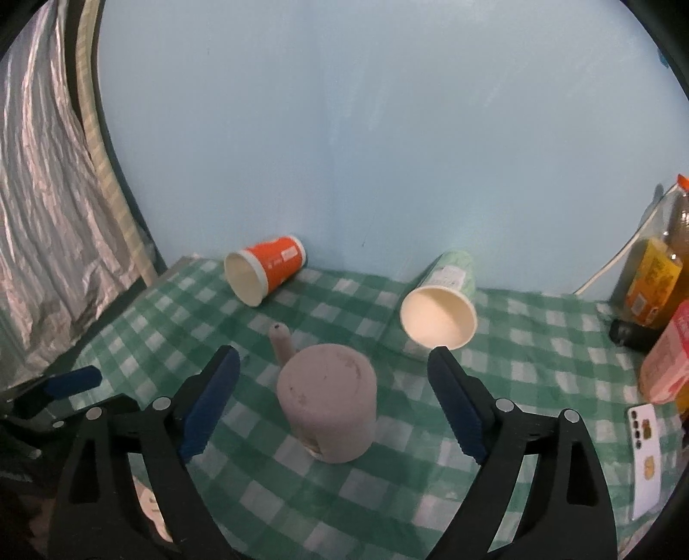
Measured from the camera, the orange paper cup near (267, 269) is 0.356 m away.
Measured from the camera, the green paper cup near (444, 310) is 0.332 m away.
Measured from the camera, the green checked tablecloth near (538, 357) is 0.248 m away.
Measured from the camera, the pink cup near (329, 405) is 0.154 m away.
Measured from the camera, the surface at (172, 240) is 0.550 m away.
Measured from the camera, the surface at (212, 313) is 0.377 m away.
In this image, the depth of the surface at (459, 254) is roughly 0.332 m.
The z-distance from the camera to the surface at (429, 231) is 0.353 m.
